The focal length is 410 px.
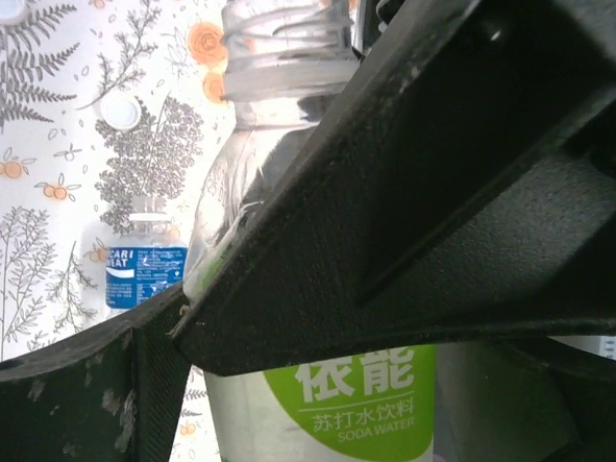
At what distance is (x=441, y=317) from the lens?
73 millimetres

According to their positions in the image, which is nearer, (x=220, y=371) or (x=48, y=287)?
(x=220, y=371)

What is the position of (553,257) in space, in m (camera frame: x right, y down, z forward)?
(0.043, 0.005, 0.071)

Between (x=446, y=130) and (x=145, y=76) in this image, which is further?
(x=145, y=76)

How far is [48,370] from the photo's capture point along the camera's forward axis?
2.74 inches

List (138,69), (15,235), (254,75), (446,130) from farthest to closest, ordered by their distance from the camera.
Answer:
(138,69) > (15,235) > (254,75) > (446,130)

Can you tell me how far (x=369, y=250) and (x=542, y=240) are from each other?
1.17 inches

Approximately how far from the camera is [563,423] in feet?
0.248

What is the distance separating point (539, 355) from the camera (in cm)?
8.4

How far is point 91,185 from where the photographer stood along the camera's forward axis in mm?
343

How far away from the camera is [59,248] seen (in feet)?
1.097

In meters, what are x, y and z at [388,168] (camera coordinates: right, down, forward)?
(0.012, -0.010, 0.062)

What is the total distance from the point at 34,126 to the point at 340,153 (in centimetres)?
35.6

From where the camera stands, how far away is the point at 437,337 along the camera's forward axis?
2.95 inches

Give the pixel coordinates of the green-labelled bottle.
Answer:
(365,405)

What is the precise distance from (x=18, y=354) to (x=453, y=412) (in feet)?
1.144

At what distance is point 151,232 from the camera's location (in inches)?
14.26
